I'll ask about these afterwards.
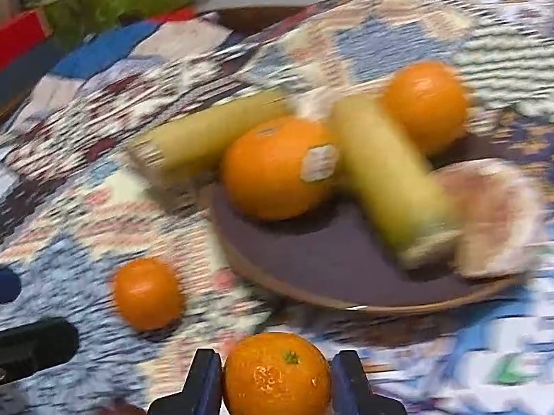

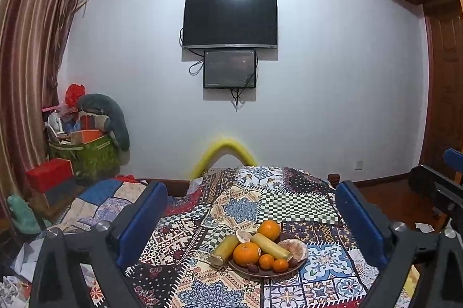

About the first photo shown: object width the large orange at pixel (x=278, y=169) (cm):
6
